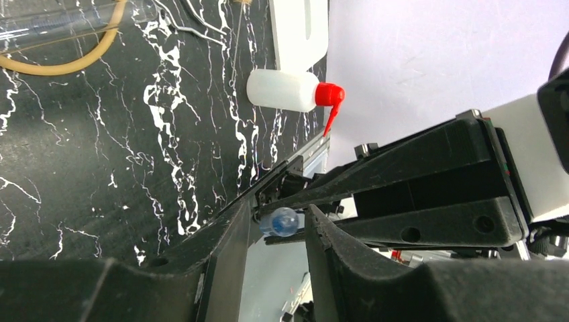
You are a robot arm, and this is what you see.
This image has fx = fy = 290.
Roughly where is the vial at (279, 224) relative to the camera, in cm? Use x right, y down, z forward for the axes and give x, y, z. (0.0, 3.4, 16.5)
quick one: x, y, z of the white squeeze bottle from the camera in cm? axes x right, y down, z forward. (0.3, -11.0, 43.4)
